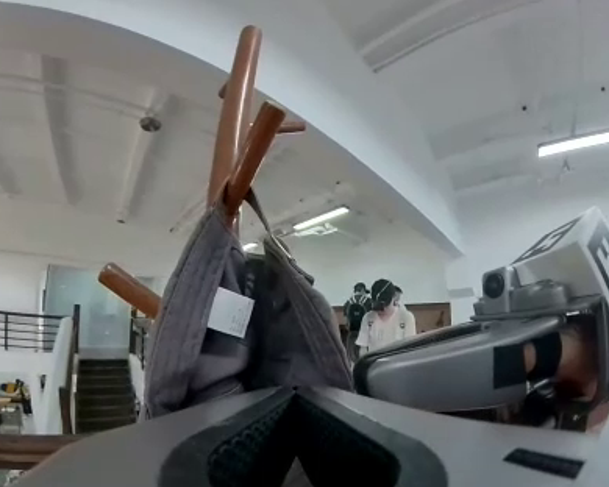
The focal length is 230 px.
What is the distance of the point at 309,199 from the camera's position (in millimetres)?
4062

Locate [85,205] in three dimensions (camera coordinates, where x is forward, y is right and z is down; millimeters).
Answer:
(3451, -4074, -831)

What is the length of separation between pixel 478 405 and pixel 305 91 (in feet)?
4.33

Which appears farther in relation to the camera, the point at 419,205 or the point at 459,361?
the point at 419,205

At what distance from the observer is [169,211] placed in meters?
4.30

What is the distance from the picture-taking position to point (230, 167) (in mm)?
202

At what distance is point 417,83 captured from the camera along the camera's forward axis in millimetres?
2019

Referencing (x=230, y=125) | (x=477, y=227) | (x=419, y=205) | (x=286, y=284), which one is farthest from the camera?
(x=477, y=227)

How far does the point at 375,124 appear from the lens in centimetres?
164.1

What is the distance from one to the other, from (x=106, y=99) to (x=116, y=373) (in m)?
4.51

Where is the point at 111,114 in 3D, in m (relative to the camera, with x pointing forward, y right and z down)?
(1.993, -2.060, -1.463)

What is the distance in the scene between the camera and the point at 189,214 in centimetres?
449.6

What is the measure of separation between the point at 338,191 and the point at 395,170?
1.99 m

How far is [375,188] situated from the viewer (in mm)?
1571

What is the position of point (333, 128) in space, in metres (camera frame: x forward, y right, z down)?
(1.175, 0.150, -0.598)

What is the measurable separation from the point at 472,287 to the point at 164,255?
5920 millimetres

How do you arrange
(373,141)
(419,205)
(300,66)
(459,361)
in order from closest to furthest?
(459,361)
(300,66)
(373,141)
(419,205)

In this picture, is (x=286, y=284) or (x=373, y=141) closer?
(x=286, y=284)

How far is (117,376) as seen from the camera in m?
3.30

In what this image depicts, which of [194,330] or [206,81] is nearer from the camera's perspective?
[194,330]

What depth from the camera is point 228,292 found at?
0.523ft

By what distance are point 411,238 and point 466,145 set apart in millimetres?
1827

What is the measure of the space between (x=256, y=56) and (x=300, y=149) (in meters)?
0.96
